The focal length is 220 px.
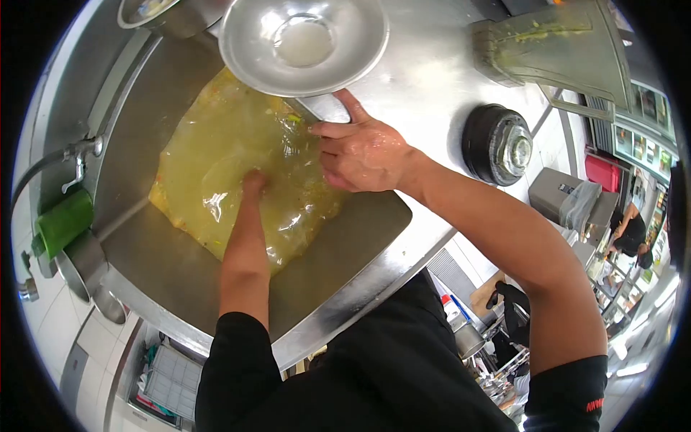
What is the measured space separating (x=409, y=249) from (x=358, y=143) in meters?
0.211

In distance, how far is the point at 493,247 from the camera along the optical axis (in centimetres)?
19.1

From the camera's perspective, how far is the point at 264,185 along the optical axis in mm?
538

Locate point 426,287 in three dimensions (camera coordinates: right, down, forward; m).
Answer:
(0.213, 0.196, 0.562)

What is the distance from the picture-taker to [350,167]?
0.864 ft

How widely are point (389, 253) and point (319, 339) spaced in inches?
10.39

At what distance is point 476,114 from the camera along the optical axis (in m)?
0.283

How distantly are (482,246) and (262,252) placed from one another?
1.143 ft

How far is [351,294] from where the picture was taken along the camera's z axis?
39.5 centimetres

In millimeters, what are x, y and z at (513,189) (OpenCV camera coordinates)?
(1373, -226, 1465)

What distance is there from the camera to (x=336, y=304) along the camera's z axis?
1.310 feet

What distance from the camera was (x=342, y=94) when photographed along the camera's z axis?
245mm

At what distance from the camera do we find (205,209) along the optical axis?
1.757 ft

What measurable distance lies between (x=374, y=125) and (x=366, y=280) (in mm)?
263

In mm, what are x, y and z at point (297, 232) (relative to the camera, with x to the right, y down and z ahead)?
(-144, 45, 605)

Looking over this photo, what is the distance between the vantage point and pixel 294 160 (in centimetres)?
54.0
